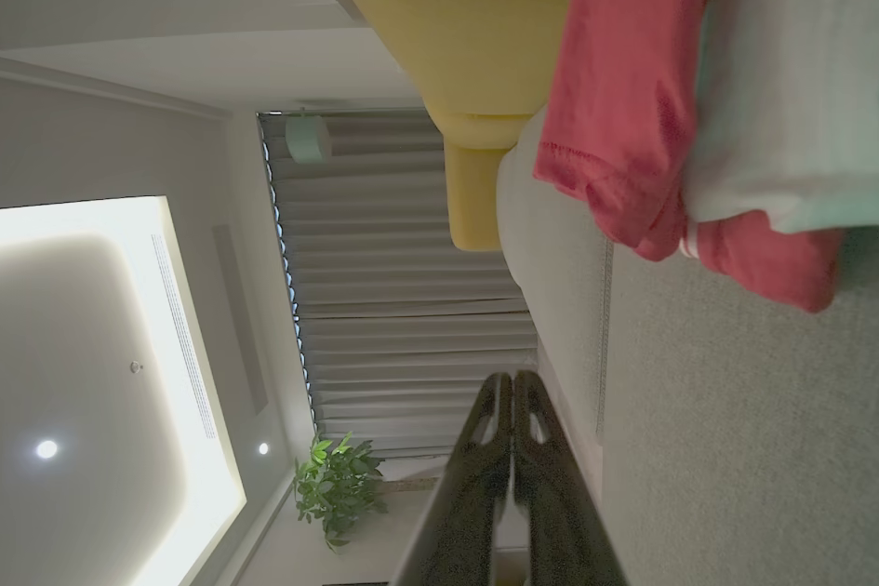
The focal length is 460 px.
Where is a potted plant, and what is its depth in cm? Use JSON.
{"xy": [336, 478], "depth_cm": 333.8}
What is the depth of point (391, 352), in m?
3.938
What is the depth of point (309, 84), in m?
2.373
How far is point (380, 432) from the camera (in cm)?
420.2
